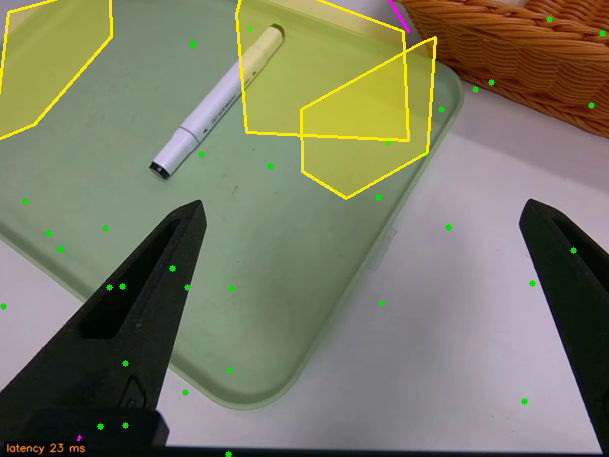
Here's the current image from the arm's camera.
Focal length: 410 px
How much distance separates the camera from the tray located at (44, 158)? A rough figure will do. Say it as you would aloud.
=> thirty-three centimetres
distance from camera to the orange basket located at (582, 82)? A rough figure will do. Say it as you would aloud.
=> twenty-three centimetres
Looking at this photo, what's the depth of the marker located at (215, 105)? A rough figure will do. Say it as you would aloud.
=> thirty centimetres
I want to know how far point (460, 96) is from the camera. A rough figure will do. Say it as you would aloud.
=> twenty-eight centimetres
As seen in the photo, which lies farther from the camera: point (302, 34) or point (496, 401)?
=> point (302, 34)
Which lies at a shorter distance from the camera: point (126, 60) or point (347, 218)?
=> point (347, 218)
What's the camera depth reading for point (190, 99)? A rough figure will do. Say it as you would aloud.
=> thirty-three centimetres
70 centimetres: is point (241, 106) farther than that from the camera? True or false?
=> false
